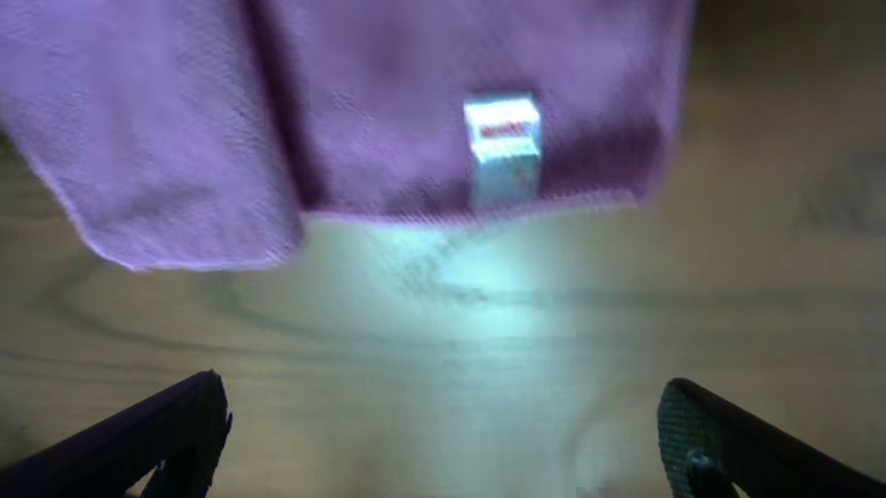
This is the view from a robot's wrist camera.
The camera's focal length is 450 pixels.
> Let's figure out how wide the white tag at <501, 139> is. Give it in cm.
2 cm.
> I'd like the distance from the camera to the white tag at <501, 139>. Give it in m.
0.14 m.
